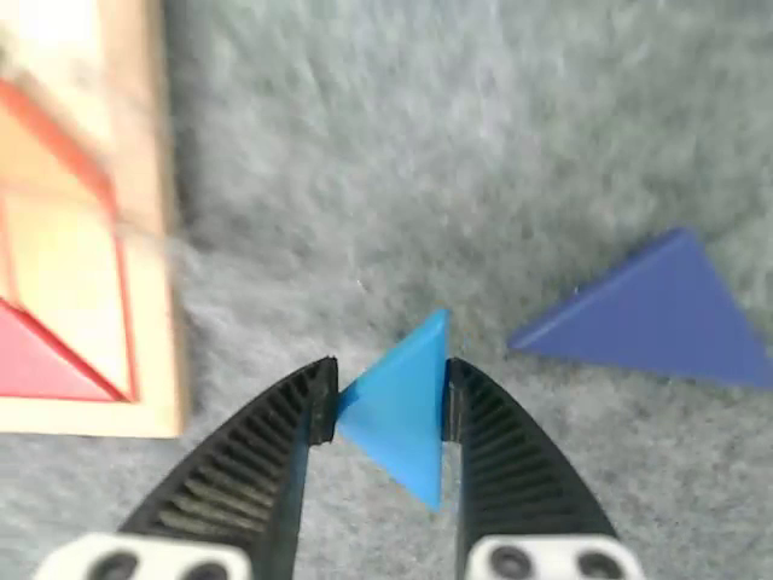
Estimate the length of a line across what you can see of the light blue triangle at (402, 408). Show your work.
Physical size ≈ 2.3 cm
Endpoints: (337, 405), (441, 410)
Size in pixels = √((441 - 337)² + (410 - 405)²) = 104 px
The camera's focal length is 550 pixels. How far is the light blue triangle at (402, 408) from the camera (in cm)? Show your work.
Depth = focal length · physical size / size in pixels = 550 · 2.3 / 104 = 12.2 cm
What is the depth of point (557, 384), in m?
0.144
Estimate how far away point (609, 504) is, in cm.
15.5
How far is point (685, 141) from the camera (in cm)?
12.5
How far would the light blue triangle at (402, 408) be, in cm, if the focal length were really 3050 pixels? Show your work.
Depth = focal length · physical size / size in pixels = 3050 · 2.3 / 104 = 67.5 cm
